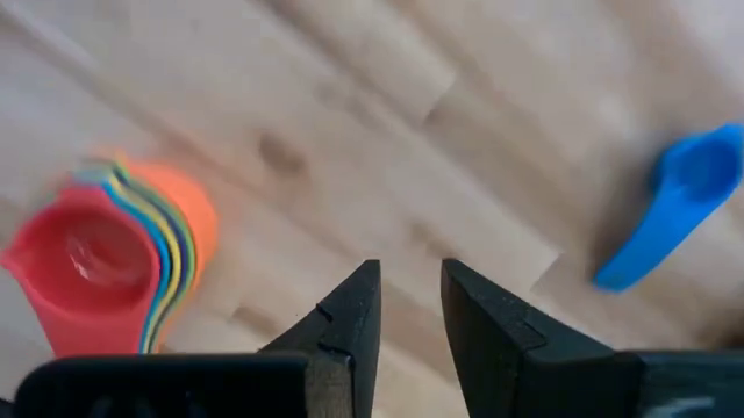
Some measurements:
### how much to nudge the hand left or right for the single blue cup
[A] right: 19.4 cm
[B] left: 19.4 cm
A

### Would the gripper still be short of the single blue cup after advancing 30 cm in the direction it points?
[A] Yes
[B] No
B

